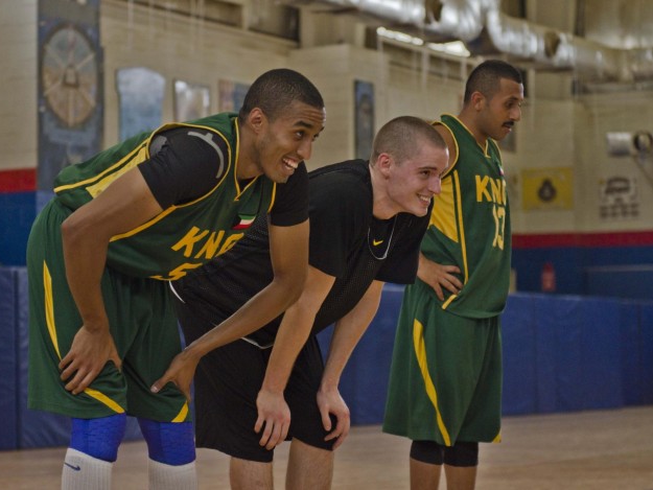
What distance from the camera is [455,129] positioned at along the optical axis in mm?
4281

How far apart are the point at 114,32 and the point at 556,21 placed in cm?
912

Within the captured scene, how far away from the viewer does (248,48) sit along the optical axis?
49.9ft

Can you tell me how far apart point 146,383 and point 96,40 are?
8.24 meters

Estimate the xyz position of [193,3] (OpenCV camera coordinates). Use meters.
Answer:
(-1.64, -2.99, 14.54)

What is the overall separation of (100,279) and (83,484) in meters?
0.49

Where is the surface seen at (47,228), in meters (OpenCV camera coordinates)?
(-0.70, -0.04, 2.93)

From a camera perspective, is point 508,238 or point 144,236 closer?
point 144,236

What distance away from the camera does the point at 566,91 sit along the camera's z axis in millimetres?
20533

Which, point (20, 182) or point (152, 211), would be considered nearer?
point (152, 211)

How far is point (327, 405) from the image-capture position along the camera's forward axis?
3404 mm

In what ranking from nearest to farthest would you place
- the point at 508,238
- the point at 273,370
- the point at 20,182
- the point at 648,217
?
the point at 273,370 → the point at 508,238 → the point at 20,182 → the point at 648,217

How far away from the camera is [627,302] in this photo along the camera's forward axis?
13.6 m

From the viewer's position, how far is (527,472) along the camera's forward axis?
21.3ft

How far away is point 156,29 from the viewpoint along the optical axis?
13976 millimetres

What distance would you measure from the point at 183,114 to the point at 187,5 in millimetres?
1415

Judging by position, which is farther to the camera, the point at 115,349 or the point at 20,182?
the point at 20,182

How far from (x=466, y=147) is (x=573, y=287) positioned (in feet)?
55.5

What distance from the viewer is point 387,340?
10000 mm

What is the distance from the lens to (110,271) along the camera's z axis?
2939 millimetres

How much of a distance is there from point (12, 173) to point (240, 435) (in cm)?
780

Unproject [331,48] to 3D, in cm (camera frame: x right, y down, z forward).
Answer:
(7, -260, 1556)

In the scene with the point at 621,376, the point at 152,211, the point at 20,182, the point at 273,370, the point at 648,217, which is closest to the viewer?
the point at 152,211
